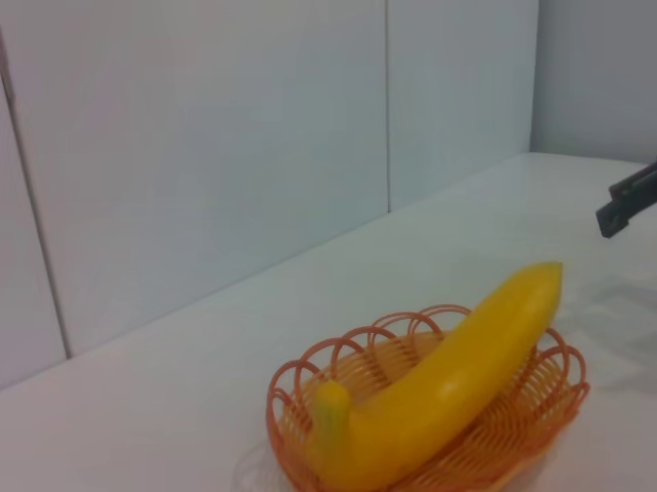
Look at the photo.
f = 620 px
1. Could you tell me how far apart the spot at pixel [117, 456] and the basket seen at [559, 395] really are? Measure in centimeters.
23.8 centimeters
2. Which is nearer to the camera, would you say: the basket seen at [559, 395] or the spot at pixel [308, 73]?
The basket seen at [559, 395]
3. From where this photo was taken, how far away is the spot at pixel [111, 216]? Measure in centimeters.
43.7 centimeters
4. The spot at pixel [348, 380] is how far from the camera? Measure in centimeters.
34.1 centimeters
5. How far is the spot at pixel [154, 465] from where the picture was taken? Measure in centimeters.
33.6 centimeters
6. In this photo, does the spot at pixel [117, 456] lie less than 20 centimeters from the point the shot was taken from? (Y/N)
N
7. Along the viewing direction, how far away is the spot at pixel [166, 167]? Measure in centimeters.
46.2 centimeters
